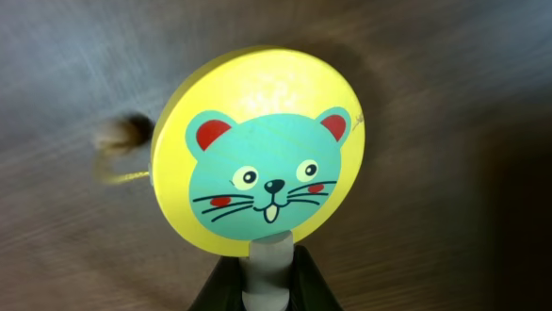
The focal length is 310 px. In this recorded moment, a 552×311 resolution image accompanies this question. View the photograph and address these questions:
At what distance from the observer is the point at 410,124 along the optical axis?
9.2 centimetres

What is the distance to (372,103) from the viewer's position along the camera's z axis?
0.09 metres

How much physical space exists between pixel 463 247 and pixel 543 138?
1.67 inches

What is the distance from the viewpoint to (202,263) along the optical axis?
0.11m

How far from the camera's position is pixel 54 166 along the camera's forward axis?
0.10m

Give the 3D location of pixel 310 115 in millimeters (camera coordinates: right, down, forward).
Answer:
(7, -8, 61)

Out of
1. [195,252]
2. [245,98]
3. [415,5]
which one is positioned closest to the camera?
[245,98]

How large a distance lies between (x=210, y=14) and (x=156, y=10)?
0.047 feet

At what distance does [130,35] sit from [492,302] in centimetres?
15.2

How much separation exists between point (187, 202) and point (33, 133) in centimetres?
6.5

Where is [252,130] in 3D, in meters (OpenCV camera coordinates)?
(-0.004, -0.005, 0.059)

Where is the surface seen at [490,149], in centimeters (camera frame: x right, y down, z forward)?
(6.6, -0.2, 9.5)

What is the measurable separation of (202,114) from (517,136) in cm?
9.5

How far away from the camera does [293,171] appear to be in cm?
6.6

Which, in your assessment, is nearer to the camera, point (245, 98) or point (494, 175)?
point (245, 98)

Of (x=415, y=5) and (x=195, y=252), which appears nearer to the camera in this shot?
(x=415, y=5)

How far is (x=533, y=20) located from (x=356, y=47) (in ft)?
0.16

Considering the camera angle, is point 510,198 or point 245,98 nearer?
point 245,98

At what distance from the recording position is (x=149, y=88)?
8.7 centimetres

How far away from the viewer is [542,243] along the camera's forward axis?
0.11 metres

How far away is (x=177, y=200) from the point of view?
6.2 centimetres

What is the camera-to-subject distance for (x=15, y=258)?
10.6 cm

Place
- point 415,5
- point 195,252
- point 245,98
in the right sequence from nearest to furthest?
point 245,98
point 415,5
point 195,252
